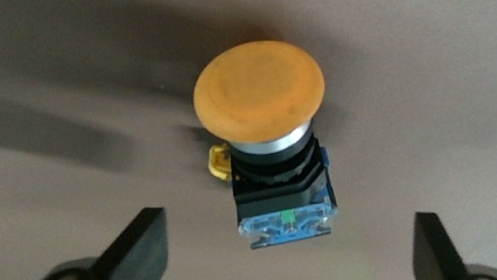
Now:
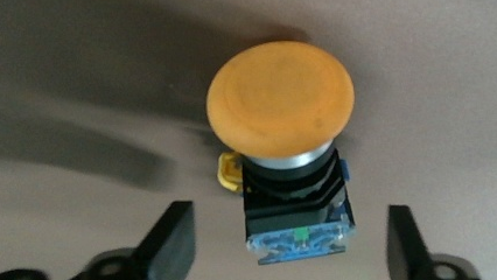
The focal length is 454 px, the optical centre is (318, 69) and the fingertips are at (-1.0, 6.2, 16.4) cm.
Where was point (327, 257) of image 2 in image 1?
[314, 239]
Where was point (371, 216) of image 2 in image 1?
[353, 198]
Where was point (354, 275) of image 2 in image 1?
[345, 258]
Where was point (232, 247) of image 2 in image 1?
[226, 234]
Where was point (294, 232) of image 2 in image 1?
[281, 215]
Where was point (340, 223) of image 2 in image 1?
[323, 205]
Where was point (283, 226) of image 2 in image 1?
[270, 210]
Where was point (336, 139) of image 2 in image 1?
[313, 125]
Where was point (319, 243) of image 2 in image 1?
[305, 225]
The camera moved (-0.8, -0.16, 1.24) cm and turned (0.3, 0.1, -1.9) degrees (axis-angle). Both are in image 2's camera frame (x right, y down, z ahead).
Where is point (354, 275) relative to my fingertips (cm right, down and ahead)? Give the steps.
Same point in image 1: (345, 258)
Lens distortion: small
Corrected for the turn = (345, 258) rotated by (-0.3, -0.1, 1.9) degrees = (338, 262)
Parallax in x = 338 − 354 = -16 px
Pixels from centre = 338 − 318 = 20 px
Depth = (focal length × move right − pixels from centre × move ahead) ÷ parallax = (454 × (-0.8) − 20 × 1.24) ÷ (-16) = (-363.2 − 24.8) ÷ (-16) = -388 ÷ (-16) = 24.2 cm
Right of the camera = (x − centre x) × depth ÷ focal length = (354 − 318) × 24.2 ÷ 454 = 1.9 cm
Down from the camera = (y − centre y) × depth ÷ focal length = (275 − 69) × 24.2 ÷ 454 = 11.0 cm
From the fingertips = (right, down, depth) − fingertips = (1.9, 11.0, 24.2) − (-1.0, 6.2, 16.4) = (2.9, 4.8, 7.8) cm
Would closing now pinch that exact spot? no
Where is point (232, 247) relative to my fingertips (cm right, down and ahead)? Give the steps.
Same point in image 1: (226, 234)
Lens distortion: small
Corrected for the turn = (226, 234) rotated by (-0.3, -0.1, 1.9) degrees = (220, 234)
Parallax in y = 234 − 247 = -13 px
Pixels from centre = 234 − 69 = 165 px
Depth = (focal length × move down − pixels from centre × move ahead) ÷ parallax = (454 × (-0.16) − 165 × 1.24) ÷ (-13) = (-72.64 − 204.6) ÷ (-13) = -277.24 ÷ (-13) = 21.3 cm
Right of the camera = (x − centre x) × depth ÷ focal length = (232 − 318) × 21.3 ÷ 454 = -4.0 cm
Down from the camera = (y − centre y) × depth ÷ focal length = (247 − 69) × 21.3 ÷ 454 = 8.4 cm
From the fingertips = (right, down, depth) − fingertips = (-4.0, 8.4, 21.3) − (-1.0, 6.2, 16.4) = (-3.0, 2.2, 4.9) cm
Would closing now pinch that exact spot? no
